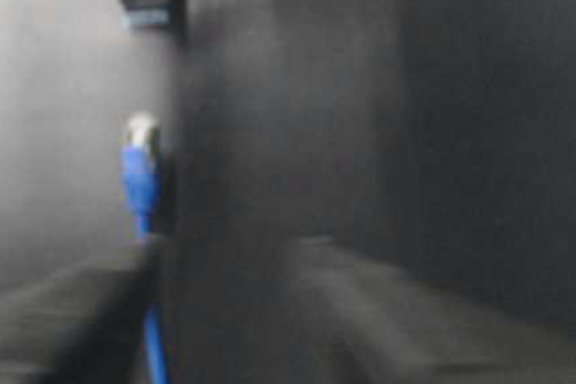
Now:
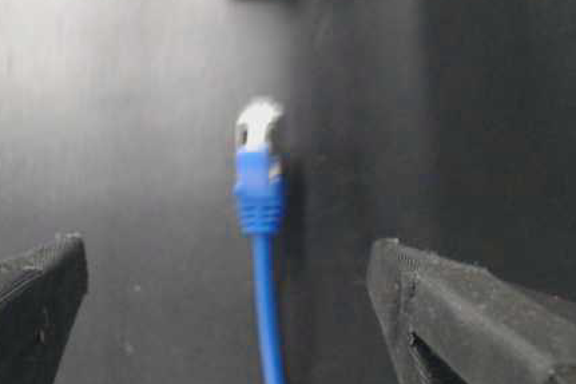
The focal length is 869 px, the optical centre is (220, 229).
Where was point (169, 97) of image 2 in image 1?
[78, 113]
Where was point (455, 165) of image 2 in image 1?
[293, 163]
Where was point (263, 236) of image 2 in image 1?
[143, 215]
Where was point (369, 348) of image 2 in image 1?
[226, 299]
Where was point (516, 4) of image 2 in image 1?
[341, 45]
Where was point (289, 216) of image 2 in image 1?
[167, 201]
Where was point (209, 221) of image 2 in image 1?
[106, 206]
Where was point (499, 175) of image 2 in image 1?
[325, 171]
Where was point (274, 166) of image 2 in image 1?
[153, 161]
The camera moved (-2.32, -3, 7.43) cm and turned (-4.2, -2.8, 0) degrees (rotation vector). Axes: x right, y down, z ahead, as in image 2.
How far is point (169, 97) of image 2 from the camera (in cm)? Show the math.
In image 1: (78, 113)
Lens distortion: small
Corrected for the turn = (78, 113) rotated by (4.2, 2.8, 0) degrees = (120, 48)
Parallax in x = 120 − 169 = -49 px
Pixels from centre = 120 − 220 = -100 px
Depth = (focal length × move right − pixels from centre × move ahead) ÷ parallax = (869 × (-2.32) − (-100) × 7.43) ÷ (-49) = (-2016.08 − (-743)) ÷ (-49) = -1273.08 ÷ (-49) = 26.0 cm
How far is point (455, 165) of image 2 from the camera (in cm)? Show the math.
In image 1: (293, 163)
Lens distortion: small
Corrected for the turn = (293, 163) rotated by (4.2, 2.8, 0) degrees = (337, 98)
Parallax in x = 337 − 455 = -118 px
Pixels from centre = 337 − 220 = 117 px
Depth = (focal length × move right − pixels from centre × move ahead) ÷ parallax = (869 × (-2.32) − 117 × 7.43) ÷ (-118) = (-2016.08 − 869.31) ÷ (-118) = -2885.39 ÷ (-118) = 24.5 cm
